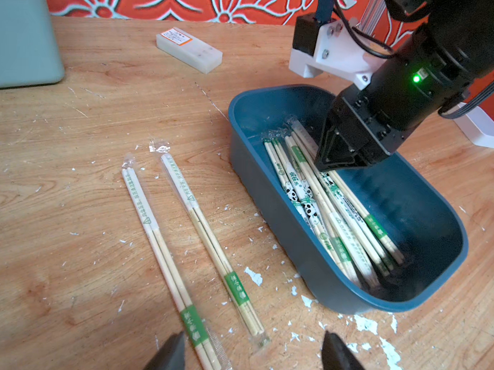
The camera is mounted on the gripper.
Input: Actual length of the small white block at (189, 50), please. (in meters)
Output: That's around 0.103 meters.
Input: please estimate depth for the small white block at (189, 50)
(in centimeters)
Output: Roughly 37.9 centimeters.
